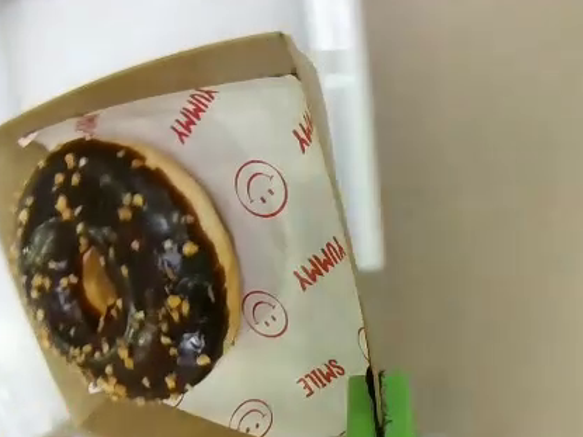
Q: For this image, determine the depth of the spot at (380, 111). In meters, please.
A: 0.228
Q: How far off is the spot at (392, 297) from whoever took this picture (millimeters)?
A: 255
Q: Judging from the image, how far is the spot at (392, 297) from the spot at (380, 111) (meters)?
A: 0.094
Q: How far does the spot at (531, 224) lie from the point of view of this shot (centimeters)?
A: 25.3
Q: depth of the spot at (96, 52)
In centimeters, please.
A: 20.1
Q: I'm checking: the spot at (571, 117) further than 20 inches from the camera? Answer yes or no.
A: no
